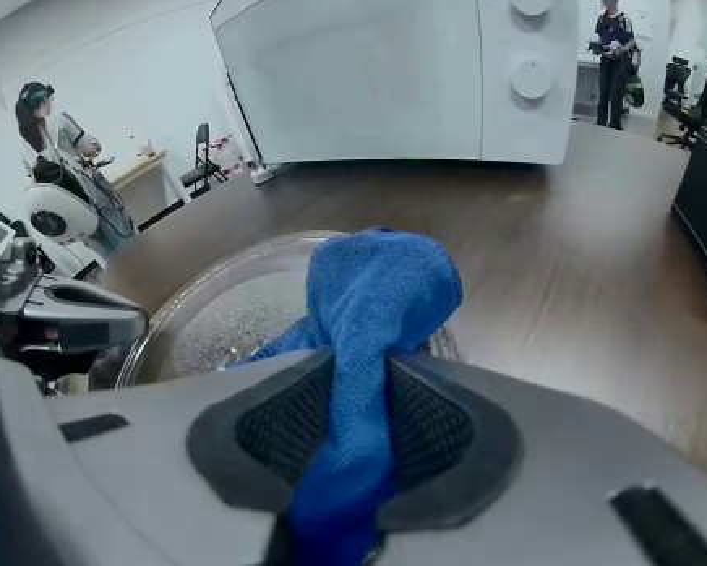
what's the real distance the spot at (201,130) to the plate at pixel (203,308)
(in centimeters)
250.7
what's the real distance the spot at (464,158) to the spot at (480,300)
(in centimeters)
18.8
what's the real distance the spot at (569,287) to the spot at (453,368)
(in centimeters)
12.5
